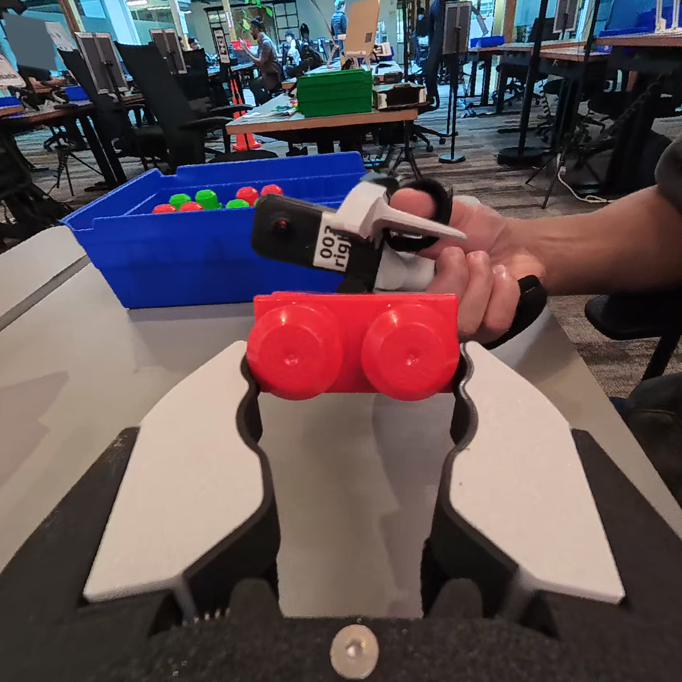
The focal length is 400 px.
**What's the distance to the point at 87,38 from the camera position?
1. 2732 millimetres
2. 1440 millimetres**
1. 2732 millimetres

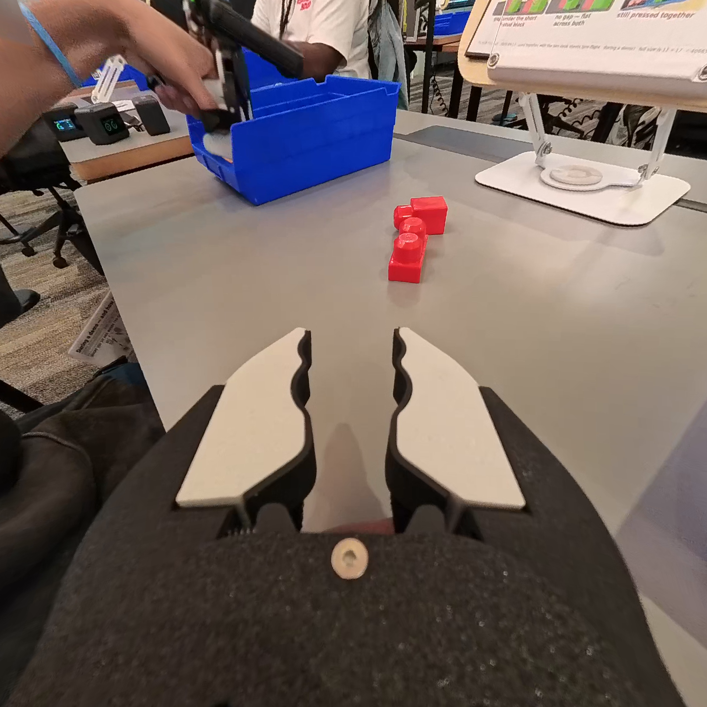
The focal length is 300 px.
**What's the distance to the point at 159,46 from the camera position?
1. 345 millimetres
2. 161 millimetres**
1. 345 millimetres

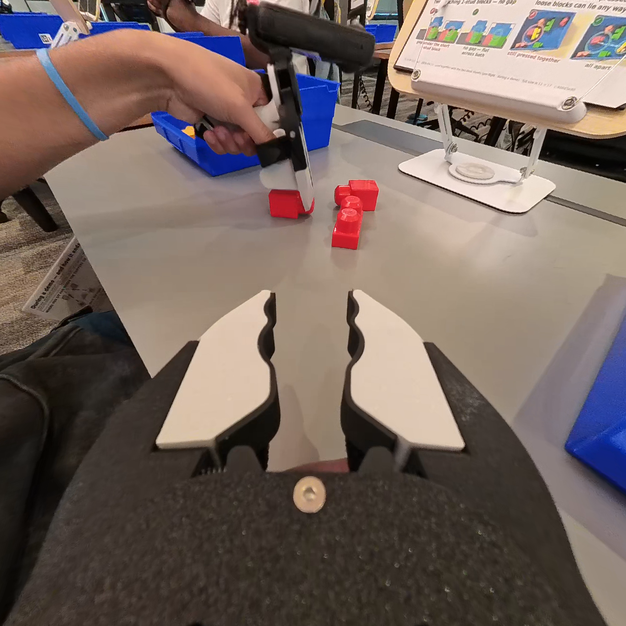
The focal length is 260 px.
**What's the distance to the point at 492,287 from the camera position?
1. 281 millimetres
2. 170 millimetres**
1. 281 millimetres

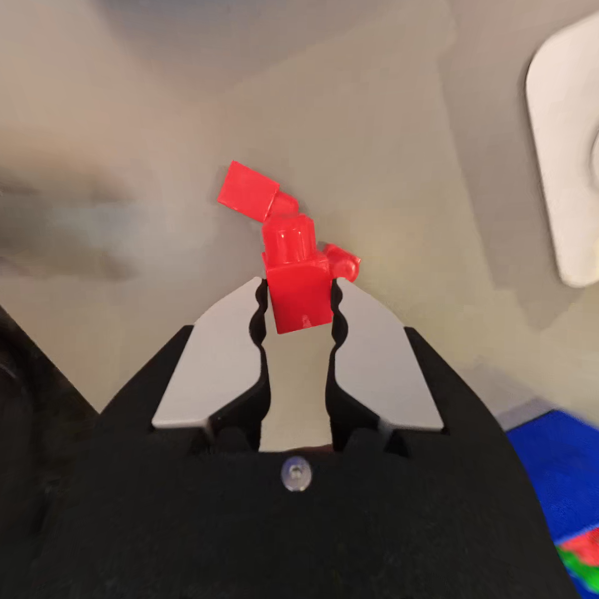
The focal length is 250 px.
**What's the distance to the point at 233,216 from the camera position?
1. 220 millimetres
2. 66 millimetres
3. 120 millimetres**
1. 220 millimetres

